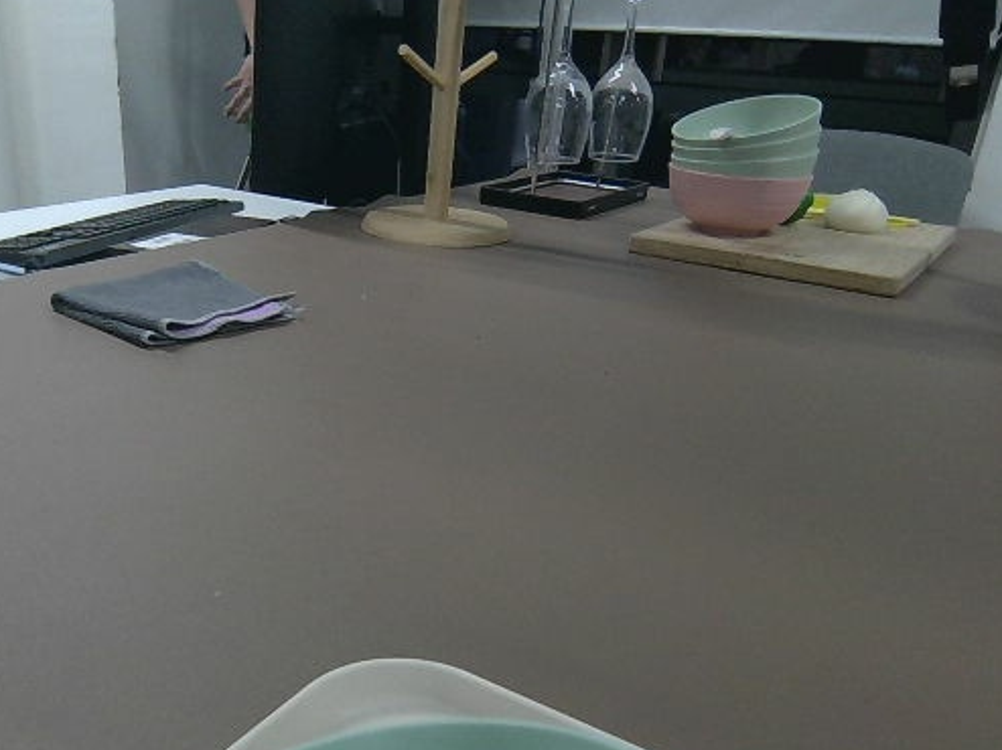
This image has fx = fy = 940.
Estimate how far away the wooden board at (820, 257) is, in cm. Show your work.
Physical span ≈ 25.9 cm
Edges: (645, 254), (933, 260)
Span in pixels = sqrt((933 - 645)^2 + (260 - 254)^2) = 288 px
Depth = focal length * physical span / span in pixels = 940 * 25.9 / 288 = 84.5 cm
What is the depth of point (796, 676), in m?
0.307
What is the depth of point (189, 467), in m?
0.430
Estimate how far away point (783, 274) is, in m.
0.822
